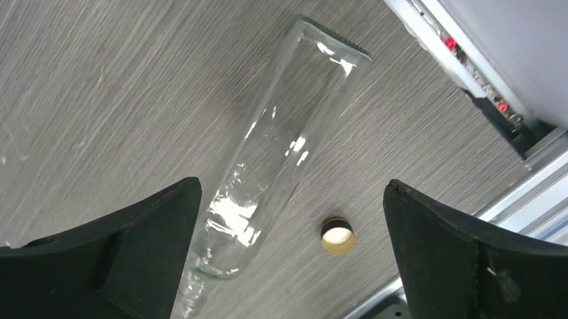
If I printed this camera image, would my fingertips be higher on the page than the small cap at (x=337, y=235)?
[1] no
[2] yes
2
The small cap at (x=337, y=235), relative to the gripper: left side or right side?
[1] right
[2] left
1
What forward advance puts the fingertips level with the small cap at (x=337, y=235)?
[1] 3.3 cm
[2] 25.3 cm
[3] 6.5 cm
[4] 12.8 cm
1
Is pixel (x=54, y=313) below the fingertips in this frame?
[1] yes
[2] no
1
